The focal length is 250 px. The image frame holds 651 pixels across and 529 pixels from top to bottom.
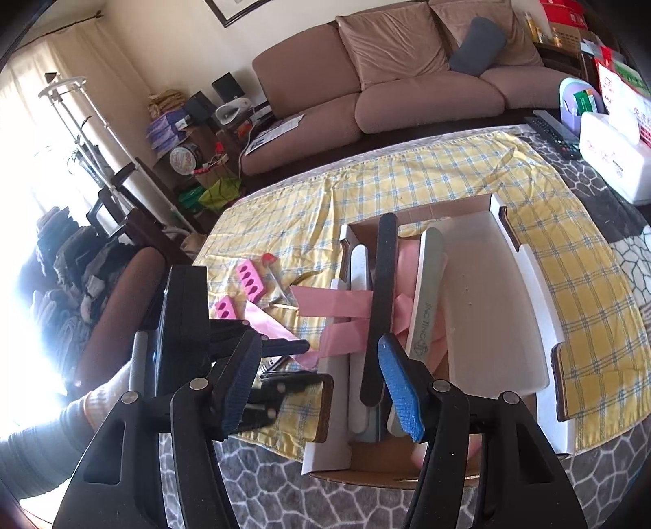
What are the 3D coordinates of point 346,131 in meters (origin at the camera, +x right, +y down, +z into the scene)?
(0.106, -0.557, 0.889)

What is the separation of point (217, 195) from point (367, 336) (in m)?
1.371

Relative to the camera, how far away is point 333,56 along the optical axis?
1.046 metres

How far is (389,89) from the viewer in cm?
86.0

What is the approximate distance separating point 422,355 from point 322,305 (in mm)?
90

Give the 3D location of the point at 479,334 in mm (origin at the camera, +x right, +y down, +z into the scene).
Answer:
(121, 48, 157)

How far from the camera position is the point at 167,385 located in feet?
0.402

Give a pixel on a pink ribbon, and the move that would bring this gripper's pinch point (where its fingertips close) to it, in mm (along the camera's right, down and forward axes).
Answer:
[338, 305], offset (14, -7, 79)

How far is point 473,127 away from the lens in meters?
0.706

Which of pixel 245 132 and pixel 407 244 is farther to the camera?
pixel 245 132

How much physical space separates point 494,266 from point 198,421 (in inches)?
9.09

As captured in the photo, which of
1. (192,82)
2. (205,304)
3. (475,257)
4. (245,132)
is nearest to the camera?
(205,304)

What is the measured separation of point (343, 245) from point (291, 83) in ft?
4.853

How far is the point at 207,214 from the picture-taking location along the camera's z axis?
1458mm

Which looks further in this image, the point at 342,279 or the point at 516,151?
the point at 516,151

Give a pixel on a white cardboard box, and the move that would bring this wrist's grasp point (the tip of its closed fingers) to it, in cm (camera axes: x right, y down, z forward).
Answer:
[525,281], offset (16.8, -2.8, 2.6)

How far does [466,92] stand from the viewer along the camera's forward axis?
645 mm

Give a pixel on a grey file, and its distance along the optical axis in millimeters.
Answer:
(427, 297), 183 millimeters

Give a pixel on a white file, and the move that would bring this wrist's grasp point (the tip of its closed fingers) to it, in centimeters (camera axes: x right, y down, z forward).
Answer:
(360, 269), offset (3.7, -3.8, 10.5)

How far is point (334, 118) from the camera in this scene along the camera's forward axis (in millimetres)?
907

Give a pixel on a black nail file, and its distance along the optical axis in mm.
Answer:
[383,285], 202 mm

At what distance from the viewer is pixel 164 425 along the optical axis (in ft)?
0.197
